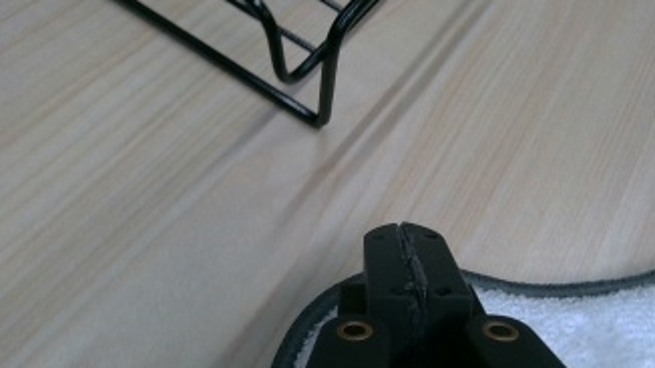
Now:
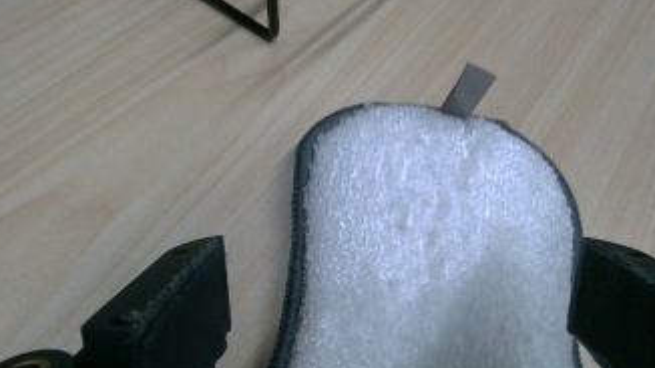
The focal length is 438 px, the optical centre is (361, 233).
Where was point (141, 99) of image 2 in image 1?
[173, 220]
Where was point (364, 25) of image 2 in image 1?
[424, 96]
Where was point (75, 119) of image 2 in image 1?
[96, 255]
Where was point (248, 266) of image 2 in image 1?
out of view
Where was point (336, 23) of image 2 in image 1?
[391, 95]
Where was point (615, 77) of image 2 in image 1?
out of view
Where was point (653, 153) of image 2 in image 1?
out of view
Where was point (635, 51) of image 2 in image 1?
out of view
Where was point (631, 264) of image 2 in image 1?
on the gripper
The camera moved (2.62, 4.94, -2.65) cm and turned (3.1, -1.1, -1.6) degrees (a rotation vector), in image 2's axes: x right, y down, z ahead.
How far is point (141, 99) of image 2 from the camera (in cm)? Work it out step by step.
In image 1: (173, 220)
Lens distortion: small
Corrected for the turn = (173, 220) rotated by (-3.1, 1.1, 1.6) degrees = (183, 239)
Parallax in y = 239 − 99 = 140 px
Pixels from centre = 239 − 233 = 6 px
Depth = (focal length × move down − pixels from centre × move ahead) / parallax = (438 × 4.94 − 6 × (-2.65)) / 140 = (2163.72 − (-15.9)) / 140 = 2179.62 / 140 = 15.6 cm
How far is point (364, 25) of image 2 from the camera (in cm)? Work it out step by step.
In image 1: (424, 96)
Lens distortion: small
Corrected for the turn = (424, 96) rotated by (-3.1, 1.1, 1.6) degrees = (435, 123)
Parallax in y = 123 − 25 = 98 px
Pixels from centre = 123 − 233 = -110 px
Depth = (focal length × move down − pixels from centre × move ahead) / parallax = (438 × 4.94 − (-110) × (-2.65)) / 98 = (2163.72 − 291.5) / 98 = 1872.22 / 98 = 19.1 cm
